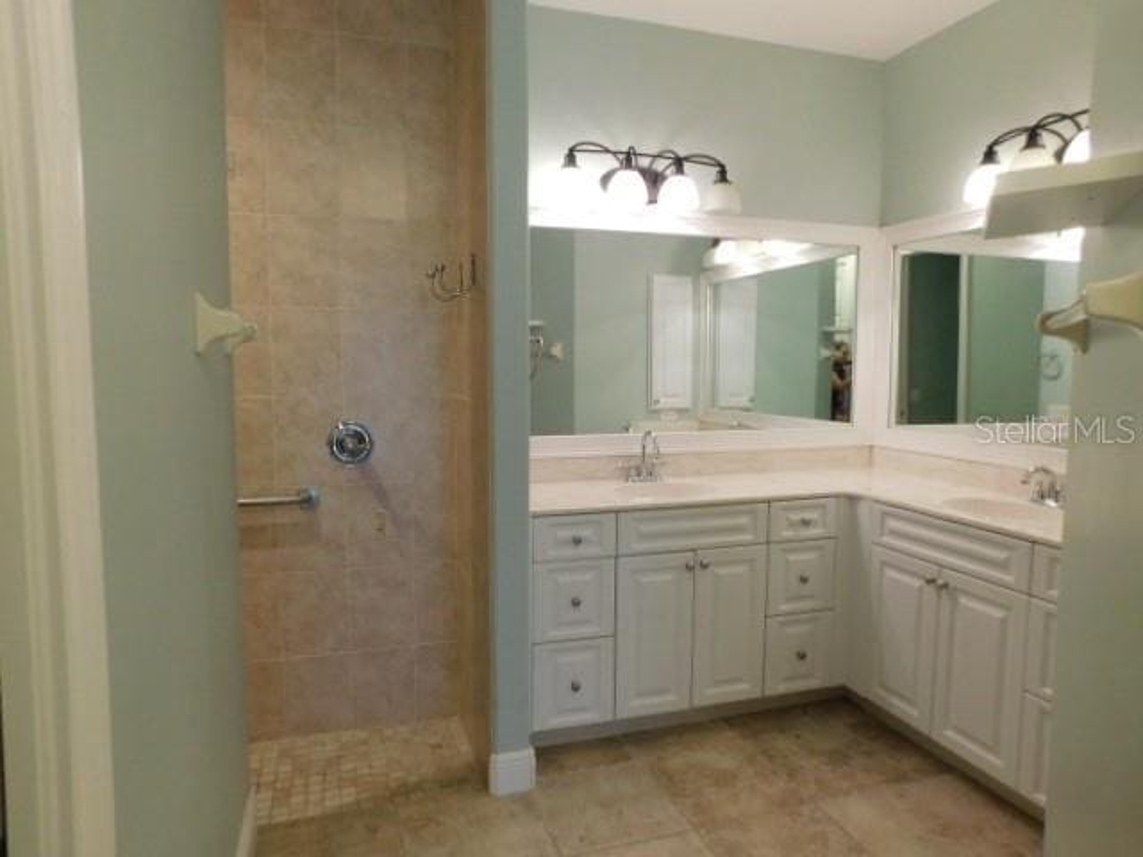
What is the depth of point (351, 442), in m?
2.473
